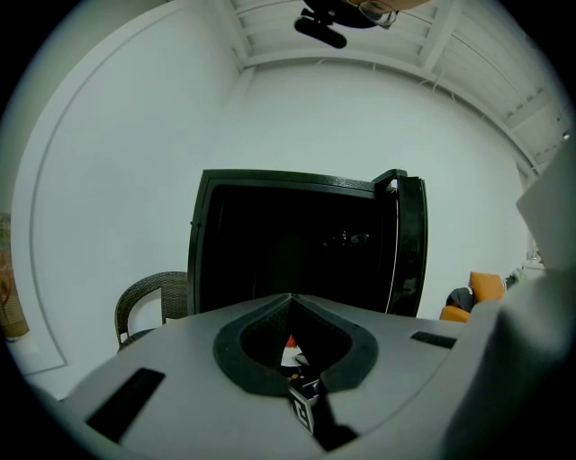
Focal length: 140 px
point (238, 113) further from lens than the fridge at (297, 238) yes
